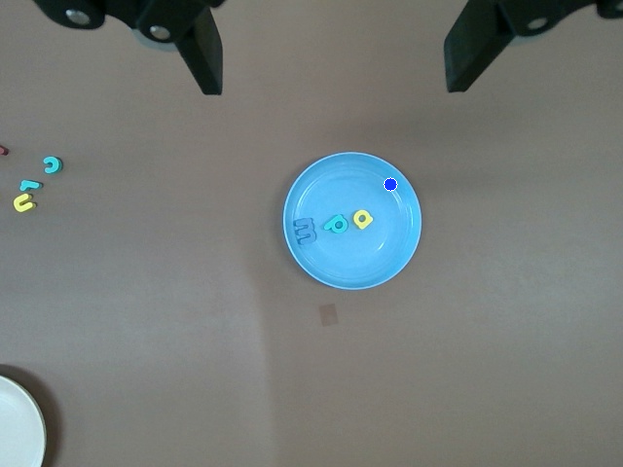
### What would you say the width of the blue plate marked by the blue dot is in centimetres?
19.8

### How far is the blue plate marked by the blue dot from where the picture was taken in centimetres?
56.0

